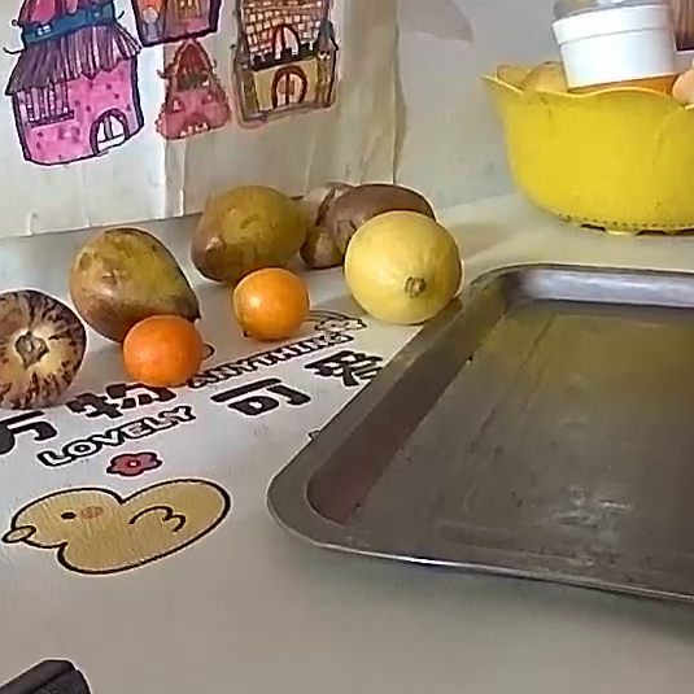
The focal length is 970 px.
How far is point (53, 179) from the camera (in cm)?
48.7
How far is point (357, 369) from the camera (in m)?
0.411
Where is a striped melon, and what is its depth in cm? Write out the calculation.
Pixel: (21, 348)
Opposite edges: (22, 289), (22, 409)
Apparent size = 409 - 289 = 120 px
Real size: about 4.7 cm
Depth = focal length * real size / apparent size = 970 * 4.7 / 120 = 38.0 cm
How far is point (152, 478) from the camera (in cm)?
31.9
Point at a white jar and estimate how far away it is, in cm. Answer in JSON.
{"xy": [611, 36], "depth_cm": 58.0}
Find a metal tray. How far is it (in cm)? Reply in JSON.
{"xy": [634, 439], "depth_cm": 34.0}
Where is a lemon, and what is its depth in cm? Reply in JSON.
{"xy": [404, 266], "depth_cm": 43.5}
